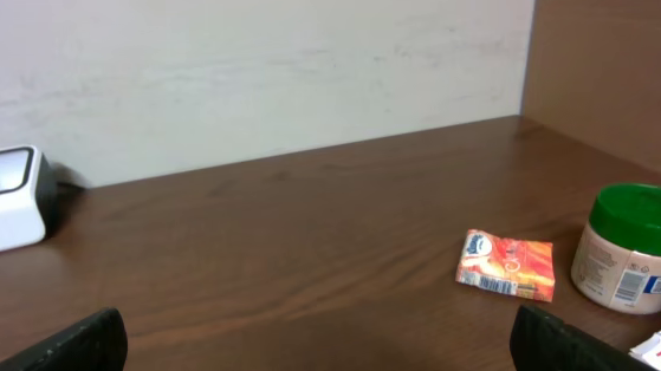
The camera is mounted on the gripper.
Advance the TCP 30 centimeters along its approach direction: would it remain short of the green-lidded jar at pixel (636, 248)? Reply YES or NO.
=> NO
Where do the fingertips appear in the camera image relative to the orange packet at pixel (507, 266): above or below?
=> The fingertips appear below the orange packet at pixel (507, 266) in the camera image.
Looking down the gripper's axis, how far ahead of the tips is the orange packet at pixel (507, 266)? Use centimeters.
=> 21 centimeters forward.
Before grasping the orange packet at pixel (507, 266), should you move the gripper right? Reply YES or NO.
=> YES
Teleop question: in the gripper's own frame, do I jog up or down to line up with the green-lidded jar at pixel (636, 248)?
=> Move the gripper down.
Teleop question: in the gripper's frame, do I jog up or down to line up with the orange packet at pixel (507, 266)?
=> Shift down.
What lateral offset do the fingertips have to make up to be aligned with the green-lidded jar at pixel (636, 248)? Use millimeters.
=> 231 millimeters right, roughly.
